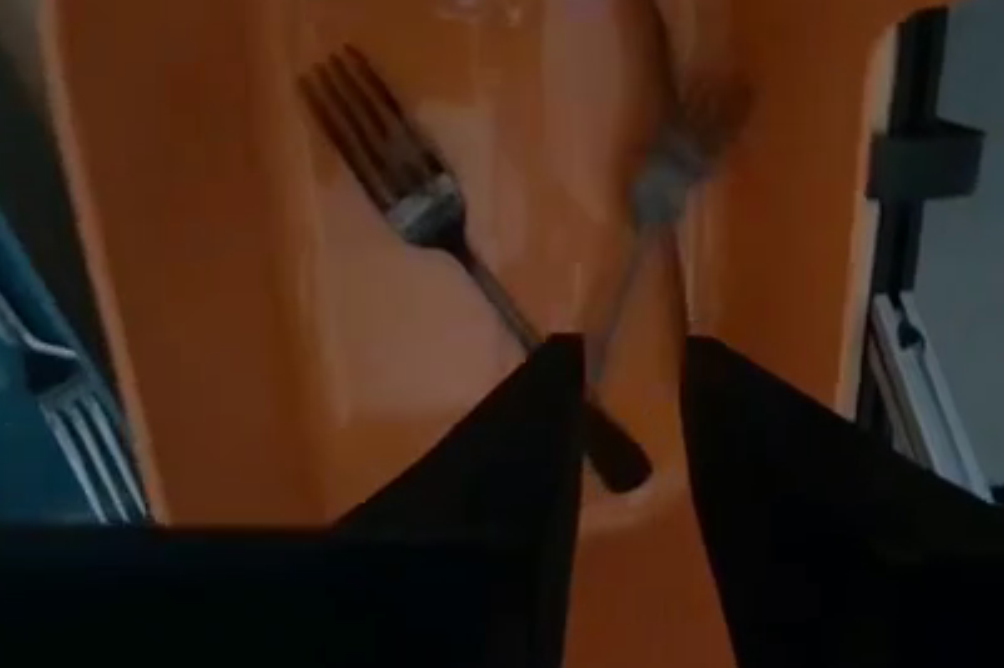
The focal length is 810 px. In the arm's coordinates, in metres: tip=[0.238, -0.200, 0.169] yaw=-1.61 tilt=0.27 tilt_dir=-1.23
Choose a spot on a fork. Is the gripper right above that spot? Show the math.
Fork: at (401, 171)
Going straight down, the gripper lands at: (472, 171)
Gap right in the image ≈ -0.024 m
Gap up in the image ≈ 0.002 m
Image right, in the arm's axes = (cos(yaw), sin(yaw)) = (cos(-1.61), sin(-1.61)) = (-0.039, -0.999)
Image up, in the arm's axes = (-sin(yaw), cos(yaw)) = (0.999, -0.039)
Move = gap right * image right + gap up * image up = -0.024 * (-0.039, -0.999) + 0.002 * (0.999, -0.039) = (0.003, 0.024) m
Target = tip + move = (0.238, -0.200) + (0.003, 0.024) = (0.241, -0.176) m
Length of the move = sqrt(0.003^2 + 0.024^2) = 0.024 m
Lined up (within 0.02 m)? 0.024 >= 0.02, so no
